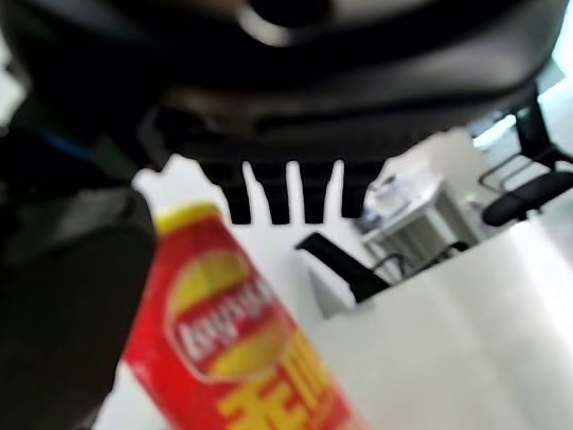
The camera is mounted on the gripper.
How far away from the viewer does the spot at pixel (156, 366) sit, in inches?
About 4.8in.

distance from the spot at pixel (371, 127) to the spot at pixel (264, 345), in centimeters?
About 10.5cm.

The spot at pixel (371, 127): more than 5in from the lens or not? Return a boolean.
False

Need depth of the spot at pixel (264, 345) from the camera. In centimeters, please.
About 13.3cm.

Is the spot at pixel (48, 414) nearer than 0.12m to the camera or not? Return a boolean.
True

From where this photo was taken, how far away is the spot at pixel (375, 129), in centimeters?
About 6.2cm.

